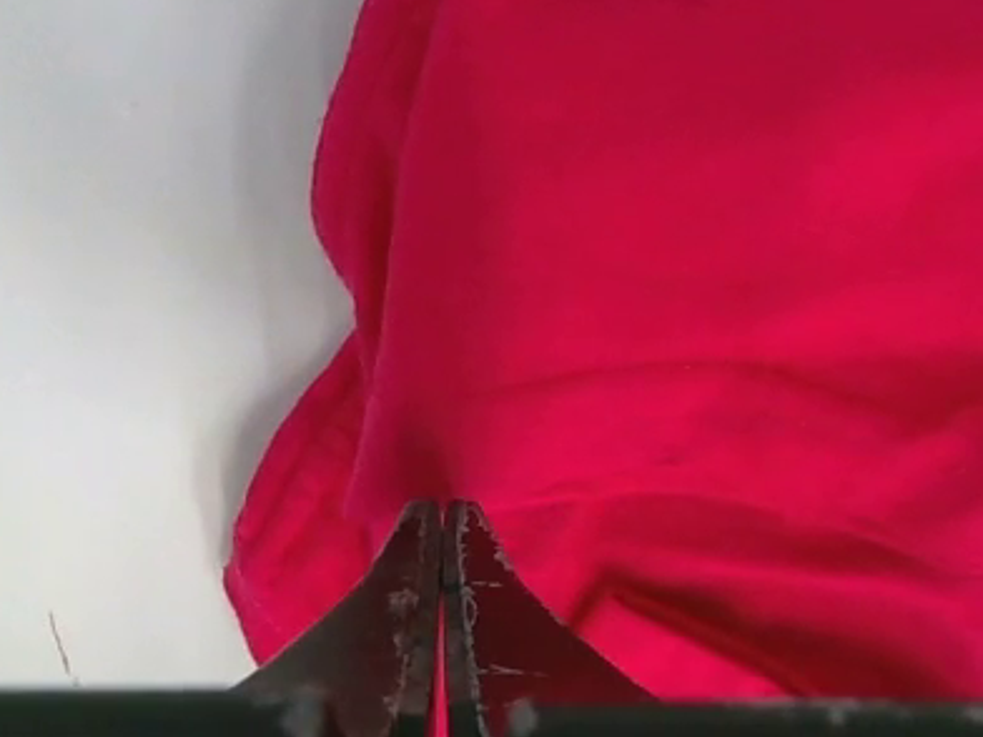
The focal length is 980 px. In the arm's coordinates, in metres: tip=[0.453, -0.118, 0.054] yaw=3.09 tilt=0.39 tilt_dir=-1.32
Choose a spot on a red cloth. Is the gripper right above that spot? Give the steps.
Red cloth: at (781, 169)
Going straight down, the gripper lands at: (449, 478)
Offset right in the image: about 0.047 m
Offset up in the image: about 0.049 m
Image right, in the arm's axes = (cos(yaw), sin(yaw)) = (cos(3.09), sin(3.09)) = (-0.999, 0.052)
Image up, in the arm's axes = (-sin(yaw), cos(yaw)) = (-0.052, -0.999)
Move = offset right * image right + offset up * image up = 0.047 * (-0.999, 0.052) + 0.049 * (-0.052, -0.999) = (-0.050, -0.047) m
New position = tip + move = (0.453, -0.118) + (-0.050, -0.047) = (0.403, -0.165) m
Length of the move = sqrt((-0.050)^2 + (-0.047)^2) = 0.069 m
Lined up (within 0.02 m)? 0.069 >= 0.02, so no
